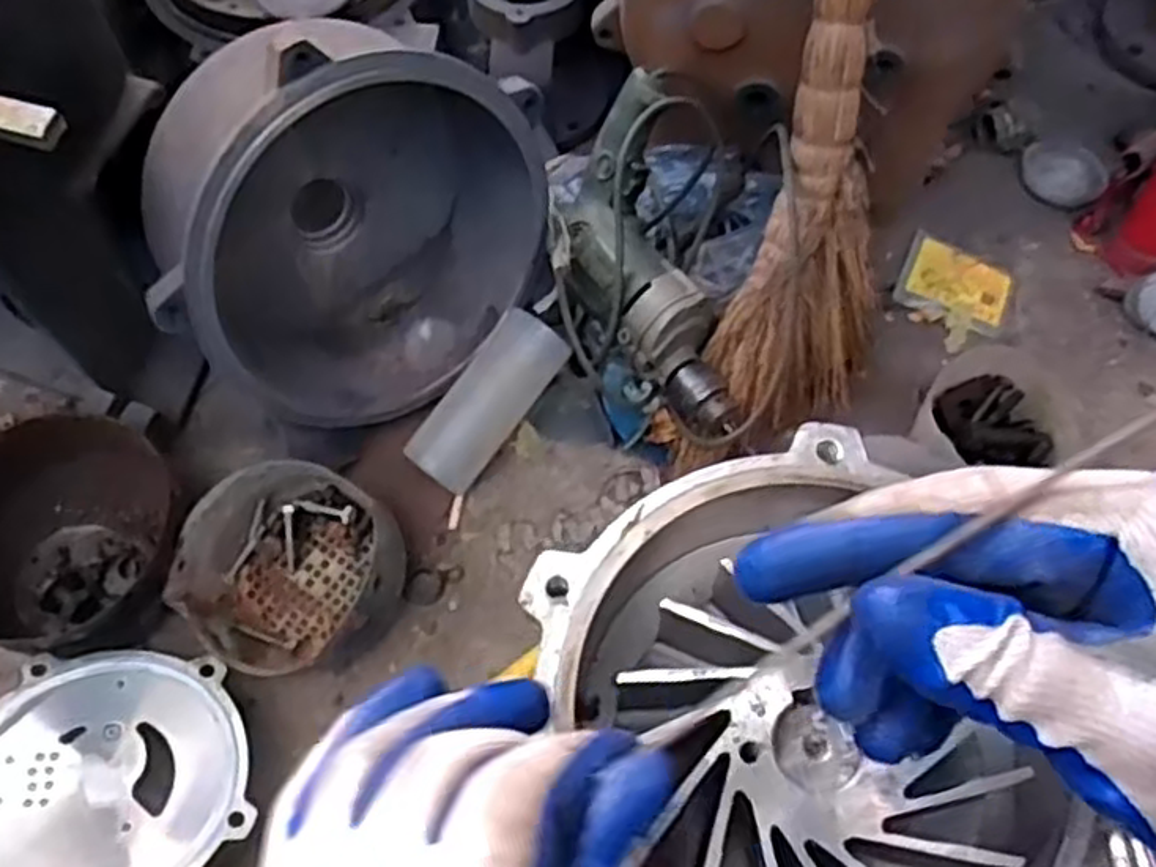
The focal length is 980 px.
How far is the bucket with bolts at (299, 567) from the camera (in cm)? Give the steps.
Endpoints: (168, 570), (406, 570)
Physical size: about 19.8 cm
Size in the image = 406 - 168 = 238 px
Distance from the camera = focal length * physical size / size in the image = 980 * 19.8 / 238 = 81.5 cm
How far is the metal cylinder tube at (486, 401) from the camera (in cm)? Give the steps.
Endpoints: (546, 324), (431, 479)
Physical size: about 16.7 cm
Size in the image = sqrt((546 - 431)^2 + (479 - 324)^2) = 193 px
Distance from the camera = focal length * physical size / size in the image = 980 * 16.7 / 193 = 84.8 cm
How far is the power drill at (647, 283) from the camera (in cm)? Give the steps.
Endpoints: (642, 70), (690, 434)
Physical size: about 31.1 cm
Size in the image = sqrt((690 - 642)^2 + (434 - 70)^2) = 367 px
Distance from the camera = focal length * physical size / size in the image = 980 * 31.1 / 367 = 83.0 cm
